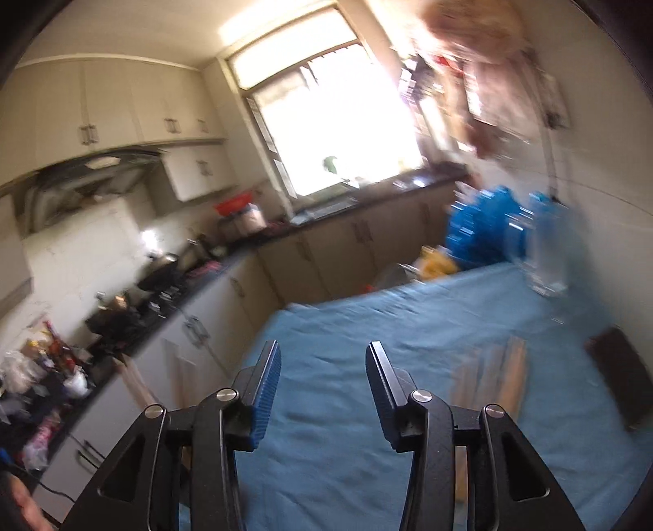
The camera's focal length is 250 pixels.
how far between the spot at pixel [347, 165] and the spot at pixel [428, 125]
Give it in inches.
Approx. 29.0 inches
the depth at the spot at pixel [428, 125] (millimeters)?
Approx. 1361 millimeters
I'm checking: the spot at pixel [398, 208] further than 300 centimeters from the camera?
Nope
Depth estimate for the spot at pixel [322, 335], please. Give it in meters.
Approx. 0.502 meters
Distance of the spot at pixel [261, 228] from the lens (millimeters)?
Approx. 1658 millimeters
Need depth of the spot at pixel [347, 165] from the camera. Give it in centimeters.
Approx. 186.6 centimeters
